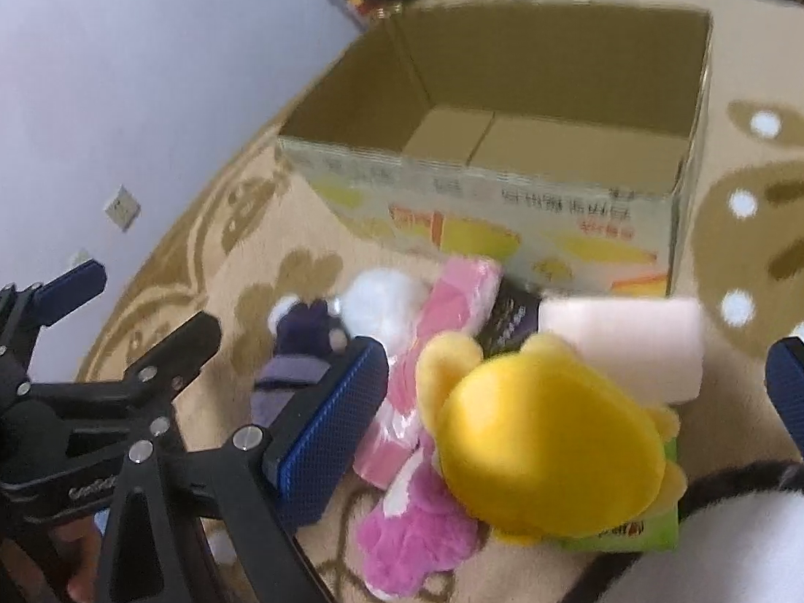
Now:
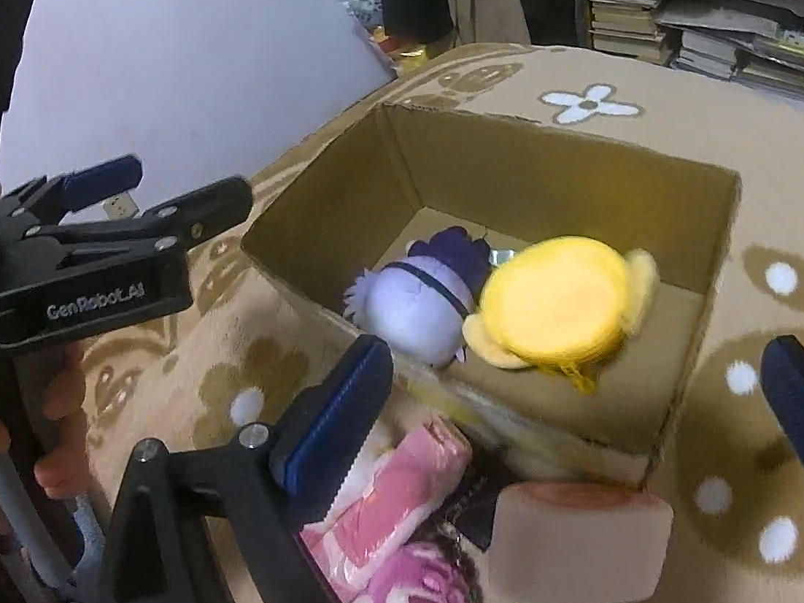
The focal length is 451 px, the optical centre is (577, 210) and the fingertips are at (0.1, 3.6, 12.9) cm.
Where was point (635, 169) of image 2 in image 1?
[623, 25]
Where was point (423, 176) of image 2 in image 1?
[432, 73]
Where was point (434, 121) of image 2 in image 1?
[440, 15]
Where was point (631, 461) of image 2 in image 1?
[655, 214]
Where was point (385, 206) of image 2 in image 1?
[398, 112]
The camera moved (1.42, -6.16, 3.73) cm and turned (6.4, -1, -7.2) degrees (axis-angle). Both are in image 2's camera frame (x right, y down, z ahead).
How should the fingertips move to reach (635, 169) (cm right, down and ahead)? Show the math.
Same point in image 1: (623, 25)
Lens distortion: too large to triangulate
Estimated depth ≈ 24.0 cm
Right of the camera = (x − centre x) × depth ÷ focal length = (635 − 577) × 24.0 ÷ 451 = 3.1 cm
Down from the camera = (y − centre y) × depth ÷ focal length = (169 − 210) × 24.0 ÷ 451 = -2.2 cm
Offset = (right, down, depth) − fingertips = (3.1, -2.2, 24.0) − (0.1, 3.6, 12.9) = (3.0, -5.8, 11.1) cm
Between the fingers? no
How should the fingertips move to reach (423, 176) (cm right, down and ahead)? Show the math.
Same point in image 1: (432, 73)
Lens distortion: too large to triangulate
Estimated depth ≈ 33.2 cm
Right of the camera ≈ -11.8 cm
Down from the camera ≈ -2.7 cm
Offset = (right, down, depth) − fingertips = (-11.8, -2.7, 33.2) − (0.1, 3.6, 12.9) = (-11.9, -6.3, 20.3) cm
Between the fingers? no
